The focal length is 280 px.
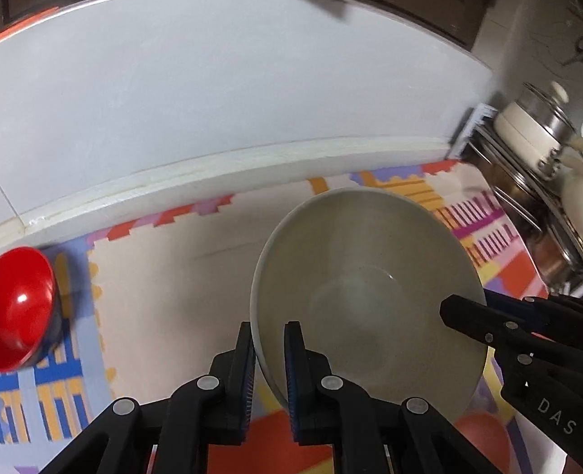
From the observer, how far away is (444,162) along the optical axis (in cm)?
47.3

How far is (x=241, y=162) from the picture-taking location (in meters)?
0.30

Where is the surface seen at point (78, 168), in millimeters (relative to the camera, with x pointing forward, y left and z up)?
(198, 195, 69)

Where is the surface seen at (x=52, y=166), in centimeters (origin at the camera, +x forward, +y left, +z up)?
(17.7, 21.4, 7.1)

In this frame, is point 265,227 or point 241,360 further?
point 265,227

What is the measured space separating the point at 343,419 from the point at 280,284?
8.8 cm

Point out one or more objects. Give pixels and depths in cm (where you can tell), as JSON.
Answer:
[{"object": "red bowl", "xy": [10, 310]}, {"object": "grey bowl", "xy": [364, 287], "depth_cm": 16.0}, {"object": "patterned multicolour mat", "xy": [184, 269], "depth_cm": 24.6}]

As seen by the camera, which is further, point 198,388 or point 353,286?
point 353,286

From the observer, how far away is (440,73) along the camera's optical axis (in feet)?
1.04

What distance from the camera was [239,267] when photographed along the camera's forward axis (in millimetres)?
260

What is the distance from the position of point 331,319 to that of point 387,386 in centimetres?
5.2

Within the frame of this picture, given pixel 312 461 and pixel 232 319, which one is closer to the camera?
pixel 312 461

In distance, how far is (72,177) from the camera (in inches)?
7.83

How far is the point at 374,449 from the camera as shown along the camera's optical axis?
0.155ft

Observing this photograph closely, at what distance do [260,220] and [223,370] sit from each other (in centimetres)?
22.5

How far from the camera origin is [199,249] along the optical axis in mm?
260

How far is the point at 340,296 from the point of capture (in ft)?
0.52

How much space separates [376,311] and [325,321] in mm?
32
